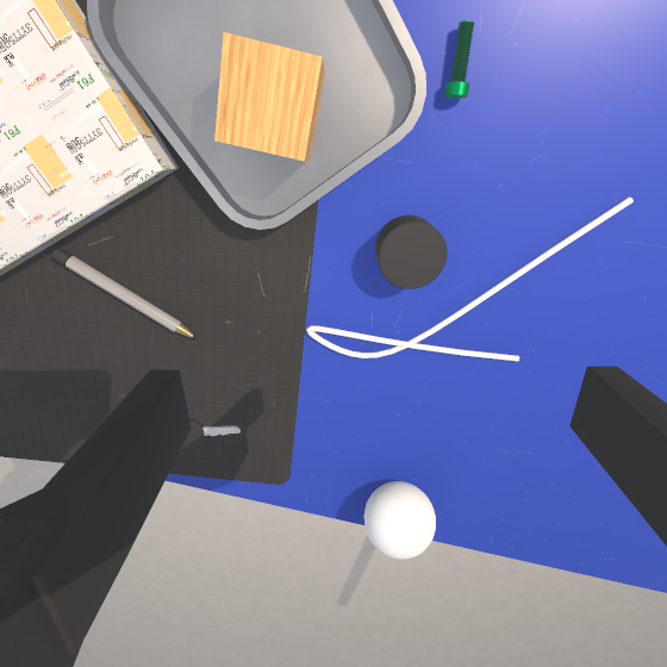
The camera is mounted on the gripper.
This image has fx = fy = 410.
**Question:** For the cylinder at (410, 251) and the key at (204, 431), which is farther from the camera?
(A) the key
(B) the cylinder
**Answer:** A

**Question:** What depth would a depth sensor at the camera report for the cube at (268, 97)?
(A) 18.9 cm
(B) 41.2 cm
**Answer:** A

**Question:** Does the camera see the pen at (119, 291) at a greater distance than the bolt at (460, 62)?
(A) Yes
(B) No
**Answer:** A

**Question:** What's the distance to point (173, 100) from the camera position?
(A) 15.4 cm
(B) 33.8 cm
(C) 22.8 cm
**Answer:** C

**Question:** Find the real distance, not the image one, between the tray at (187, 76) and the bolt at (460, 62).
(A) 27.2 cm
(B) 14.7 cm
**Answer:** B

**Question:** how far away is point (500, 581) from the camera in this shot
(A) 374.6 cm
(B) 176.0 cm
(C) 38.8 cm
(D) 82.7 cm
**Answer:** B

**Question:** how far apart the cylinder at (410, 251) and the cube at (268, 97)
(A) 11.0 cm
(B) 15.8 cm
(C) 22.8 cm
**Answer:** A

